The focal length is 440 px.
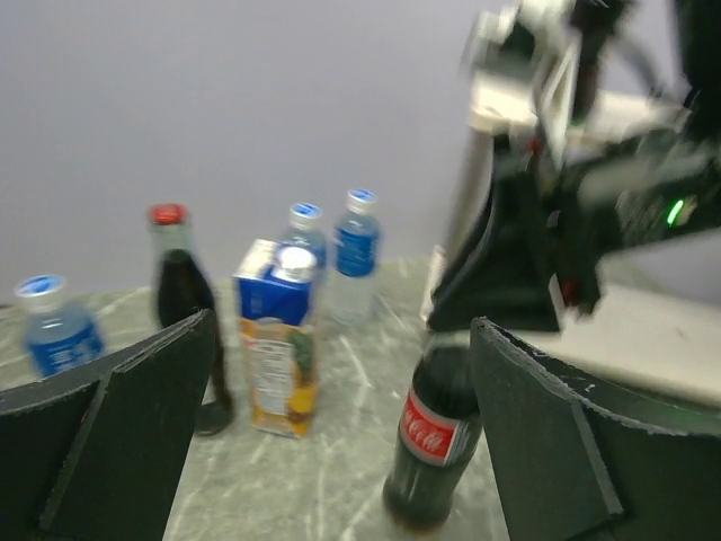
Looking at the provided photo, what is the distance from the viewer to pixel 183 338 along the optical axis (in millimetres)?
122

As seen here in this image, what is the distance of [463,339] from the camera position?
11.44 inches

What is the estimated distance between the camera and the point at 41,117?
1.746 feet

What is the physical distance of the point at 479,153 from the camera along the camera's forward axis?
464 mm

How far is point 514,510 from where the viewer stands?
0.349 feet

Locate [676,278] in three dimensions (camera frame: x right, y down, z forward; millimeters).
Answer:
(613, 11, 842)

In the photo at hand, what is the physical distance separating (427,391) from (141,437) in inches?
9.25

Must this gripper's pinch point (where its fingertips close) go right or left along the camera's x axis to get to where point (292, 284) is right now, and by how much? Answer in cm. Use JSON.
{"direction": "left", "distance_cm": 5.3}

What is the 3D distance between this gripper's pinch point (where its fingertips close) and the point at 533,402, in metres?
0.071

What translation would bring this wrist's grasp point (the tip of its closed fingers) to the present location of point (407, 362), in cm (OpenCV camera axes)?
(7.5, 10.9, 48.0)

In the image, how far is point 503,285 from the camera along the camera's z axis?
0.248 metres

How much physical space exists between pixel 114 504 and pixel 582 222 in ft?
0.679

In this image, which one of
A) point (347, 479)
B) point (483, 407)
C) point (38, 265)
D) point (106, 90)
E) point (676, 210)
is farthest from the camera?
point (38, 265)

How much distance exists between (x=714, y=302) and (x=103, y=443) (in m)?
0.982

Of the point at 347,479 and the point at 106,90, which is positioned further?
the point at 106,90

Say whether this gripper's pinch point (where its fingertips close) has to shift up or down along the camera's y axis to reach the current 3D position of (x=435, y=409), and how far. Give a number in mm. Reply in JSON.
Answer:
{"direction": "down", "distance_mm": 77}

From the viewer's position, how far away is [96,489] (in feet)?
0.273

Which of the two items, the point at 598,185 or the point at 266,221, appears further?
the point at 266,221

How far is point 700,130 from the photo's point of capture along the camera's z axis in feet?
0.640

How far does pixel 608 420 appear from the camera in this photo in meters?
0.068

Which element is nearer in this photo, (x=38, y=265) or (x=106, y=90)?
(x=106, y=90)

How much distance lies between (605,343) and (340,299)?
0.375 m

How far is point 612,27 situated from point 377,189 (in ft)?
1.327

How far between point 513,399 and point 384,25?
593 mm

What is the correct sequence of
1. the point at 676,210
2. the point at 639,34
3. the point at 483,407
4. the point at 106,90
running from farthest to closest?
the point at 639,34, the point at 106,90, the point at 676,210, the point at 483,407

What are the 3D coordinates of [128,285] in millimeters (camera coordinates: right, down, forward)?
(-368, 20, 701)

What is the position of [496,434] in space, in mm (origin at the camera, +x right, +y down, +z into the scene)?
(38, 44, 120)
